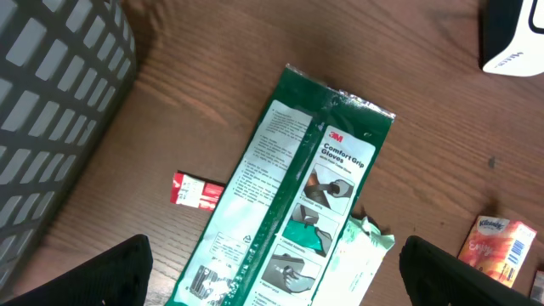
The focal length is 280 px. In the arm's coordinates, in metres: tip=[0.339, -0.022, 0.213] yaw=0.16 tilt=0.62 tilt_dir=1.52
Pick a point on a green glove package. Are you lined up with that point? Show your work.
Green glove package: at (259, 263)
Going straight down, the gripper lands at: (244, 213)
Gap right in the image ≈ 0.016 m
Gap up in the image ≈ -0.050 m
Image right, in the arm's axes = (cos(yaw), sin(yaw)) = (cos(0.16), sin(0.16)) = (0.987, 0.159)
Image up, in the arm's axes = (-sin(yaw), cos(yaw)) = (-0.159, 0.987)
Move = gap right · image right + gap up · image up = 0.016 · (0.987, 0.159) + (-0.050) · (-0.159, 0.987) = (0.024, -0.047) m
Goal = tip + move = (0.339, -0.022) + (0.024, -0.047) = (0.363, -0.069) m
Length of the move = √(0.024² + (-0.047)²) = 0.053 m
Lined up (within 0.02 m)? 0.053 ≥ 0.02, so no
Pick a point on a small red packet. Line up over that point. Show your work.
Small red packet: at (197, 191)
Going straight down, the gripper lands at: (244, 213)
Gap right in the image ≈ -0.051 m
Gap up in the image ≈ 0.022 m
Image right, in the arm's axes = (cos(yaw), sin(yaw)) = (cos(0.16), sin(0.16)) = (0.987, 0.159)
Image up, in the arm's axes = (-sin(yaw), cos(yaw)) = (-0.159, 0.987)
Move = gap right · image right + gap up · image up = -0.051 · (0.987, 0.159) + 0.022 · (-0.159, 0.987) = (-0.054, 0.014) m
Goal = tip + move = (0.339, -0.022) + (-0.054, 0.014) = (0.285, -0.008) m
Length of the move = √((-0.054)² + 0.014²) = 0.056 m
Lined up before moving (within 0.02 m)? 0.056 ≥ 0.02, so no
